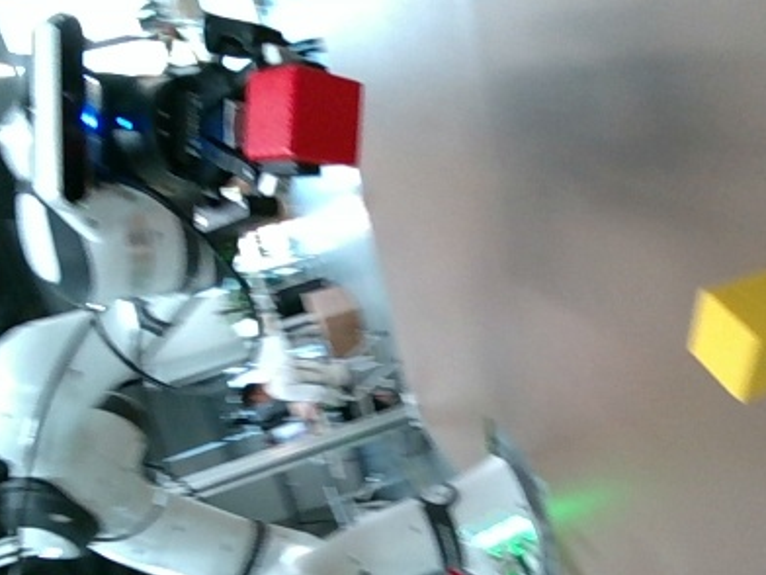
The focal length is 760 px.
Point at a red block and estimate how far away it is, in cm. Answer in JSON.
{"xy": [301, 118], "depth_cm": 42.5}
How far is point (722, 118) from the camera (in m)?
0.430
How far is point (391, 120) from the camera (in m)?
1.072
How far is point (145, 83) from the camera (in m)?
0.460
